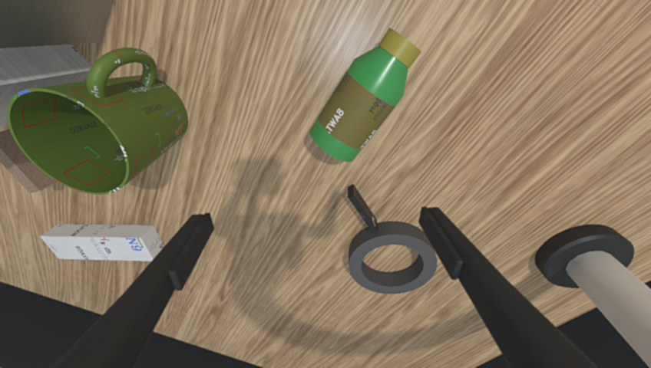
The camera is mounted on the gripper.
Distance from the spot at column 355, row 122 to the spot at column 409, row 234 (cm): 15.8
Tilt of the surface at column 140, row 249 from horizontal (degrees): 0
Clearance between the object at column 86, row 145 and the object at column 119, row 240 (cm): 12.8
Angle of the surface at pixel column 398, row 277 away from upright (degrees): 0
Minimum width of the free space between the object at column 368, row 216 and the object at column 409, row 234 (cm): 0.6
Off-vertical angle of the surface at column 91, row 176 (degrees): 3
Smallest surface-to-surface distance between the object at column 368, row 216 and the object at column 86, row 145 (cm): 17.9
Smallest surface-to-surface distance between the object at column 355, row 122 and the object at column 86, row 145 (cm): 12.6
